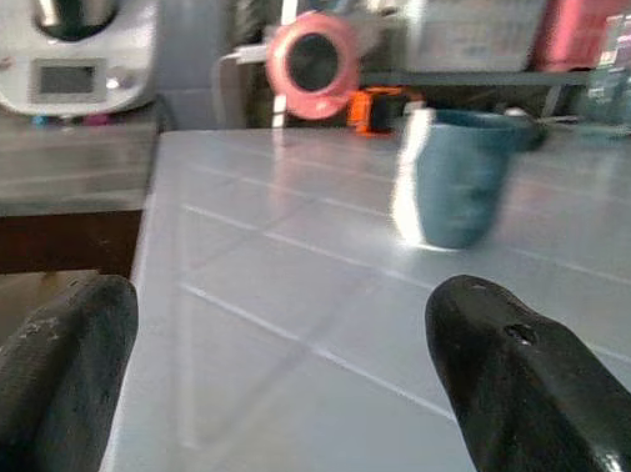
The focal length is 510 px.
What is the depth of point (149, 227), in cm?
42.3
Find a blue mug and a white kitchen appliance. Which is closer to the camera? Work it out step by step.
Blue mug: pixel (455, 156), depth ≈ 33.0 cm
White kitchen appliance: pixel (66, 44), depth ≈ 83.8 cm
Compare the depths: 33.0 < 83.8
Closer to the camera: blue mug
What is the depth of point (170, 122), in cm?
111.9
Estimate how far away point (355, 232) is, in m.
0.409
